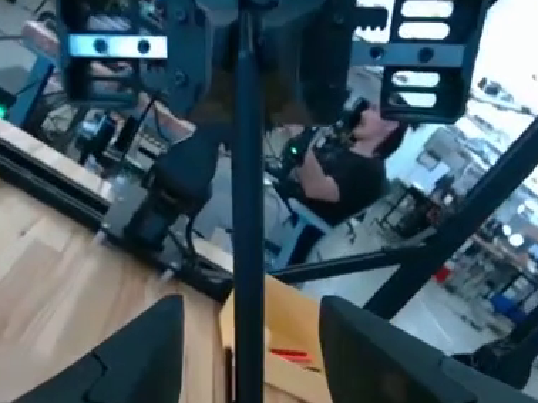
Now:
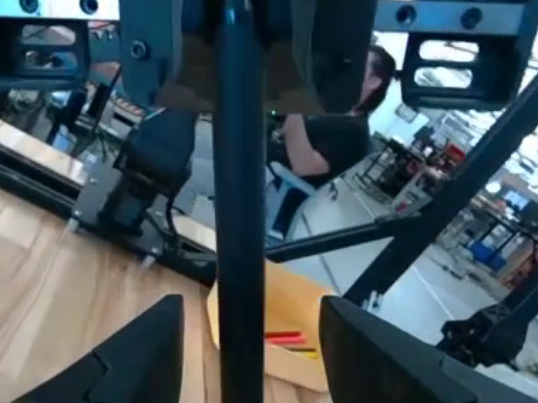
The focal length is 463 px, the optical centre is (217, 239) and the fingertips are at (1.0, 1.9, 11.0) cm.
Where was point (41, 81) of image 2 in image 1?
[104, 103]
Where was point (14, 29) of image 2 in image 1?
[86, 65]
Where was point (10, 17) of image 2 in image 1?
[87, 56]
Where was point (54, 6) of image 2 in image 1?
[119, 48]
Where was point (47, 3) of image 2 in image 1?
[114, 46]
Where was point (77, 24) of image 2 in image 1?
[135, 62]
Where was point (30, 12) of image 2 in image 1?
[101, 52]
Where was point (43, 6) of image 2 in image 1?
[111, 48]
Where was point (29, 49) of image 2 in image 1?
[96, 79]
